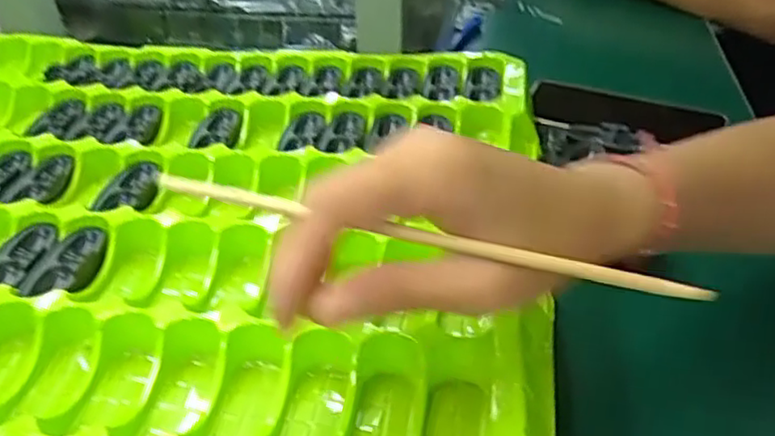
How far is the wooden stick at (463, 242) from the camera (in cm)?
22.0
